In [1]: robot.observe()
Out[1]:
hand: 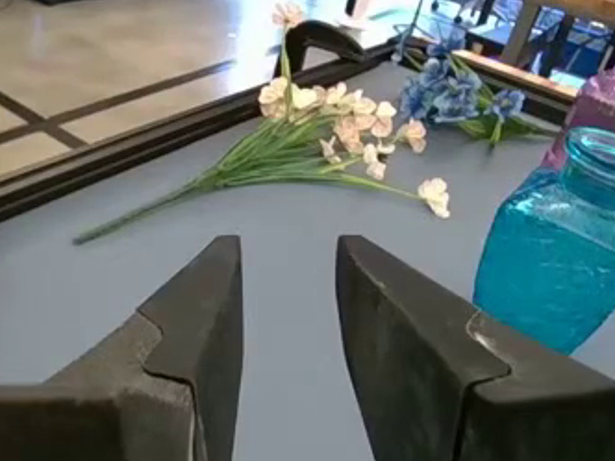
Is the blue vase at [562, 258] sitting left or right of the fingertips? right
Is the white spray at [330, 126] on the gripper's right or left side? right
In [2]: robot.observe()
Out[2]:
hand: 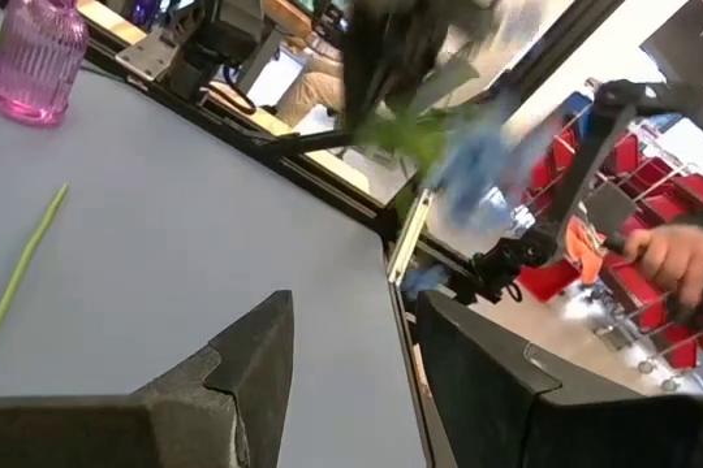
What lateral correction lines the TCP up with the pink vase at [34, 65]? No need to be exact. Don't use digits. left: twenty-five centimetres
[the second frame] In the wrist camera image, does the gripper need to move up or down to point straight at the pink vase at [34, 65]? up
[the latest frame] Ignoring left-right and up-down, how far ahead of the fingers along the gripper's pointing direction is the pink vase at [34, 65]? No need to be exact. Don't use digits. twenty-nine centimetres
